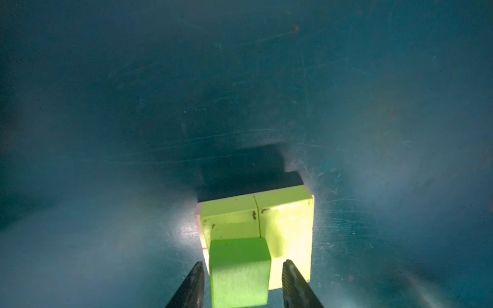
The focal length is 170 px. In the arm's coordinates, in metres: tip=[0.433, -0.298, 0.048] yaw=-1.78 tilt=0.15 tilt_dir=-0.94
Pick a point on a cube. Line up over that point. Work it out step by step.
Cube: pixel (239, 269)
Spot straight below the gripper: (241, 268)
Offset right in the picture ≈ -0.003 m
Offset up in the picture ≈ 0.008 m
Picture right, in the arm's axes = (cos(yaw), sin(yaw)) = (cos(-1.78), sin(-1.78)) = (-0.208, -0.978)
Picture up, in the arm's axes = (-sin(yaw), cos(yaw)) = (0.978, -0.208)
Move = offset right × picture right + offset up × picture up = -0.003 × (-0.208, -0.978) + 0.008 × (0.978, -0.208) = (0.008, 0.001) m
New position = tip + move = (0.433, -0.298) + (0.008, 0.001) = (0.441, -0.297) m
Distance to move = √(0.008² + 0.001²) = 0.008 m
Lined up to begin with (within 0.02 m)? 0.008 < 0.02, so yes
